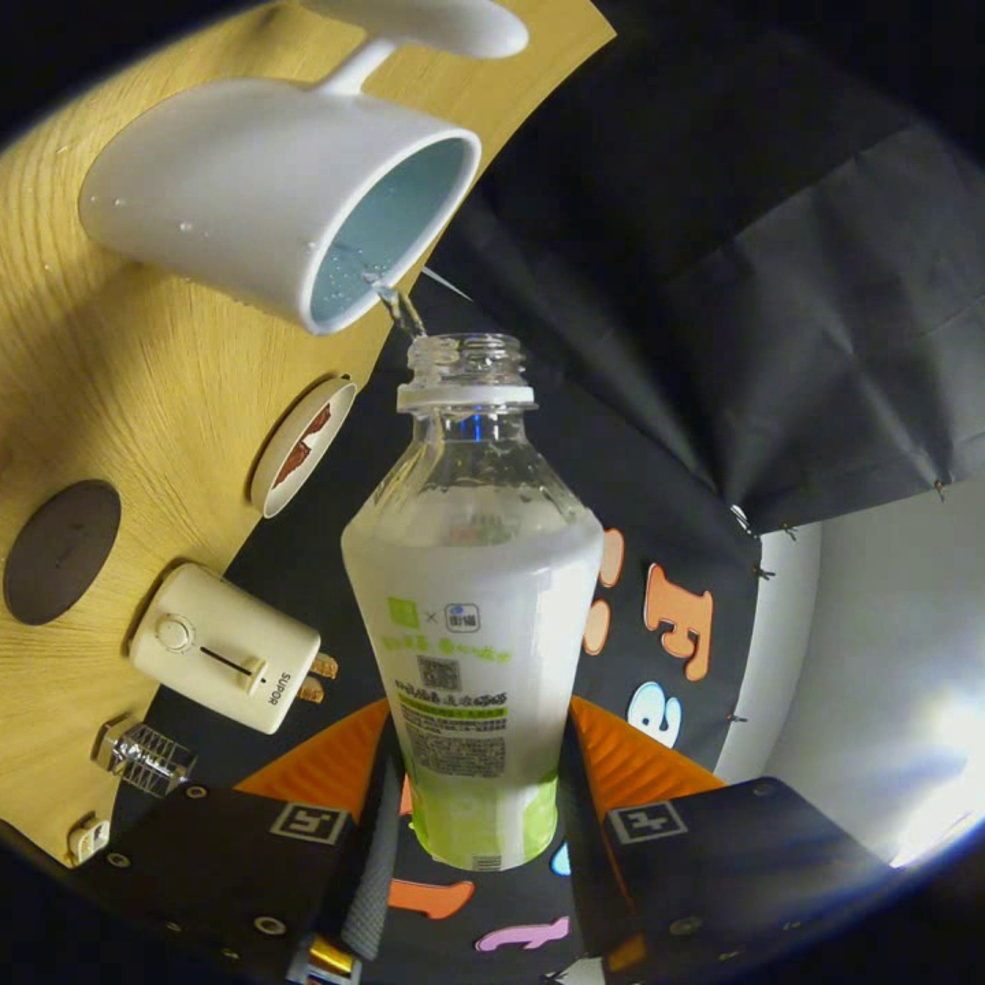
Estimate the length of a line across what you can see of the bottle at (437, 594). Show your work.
Physical size ≈ 4.9 cm
Opposite edges: (351, 580), (584, 618)
Apparent size = √((584 - 351)² + (618 - 580)²) = 236 px
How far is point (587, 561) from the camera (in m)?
0.09
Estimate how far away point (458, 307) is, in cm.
96.3
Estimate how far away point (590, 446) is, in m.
1.03
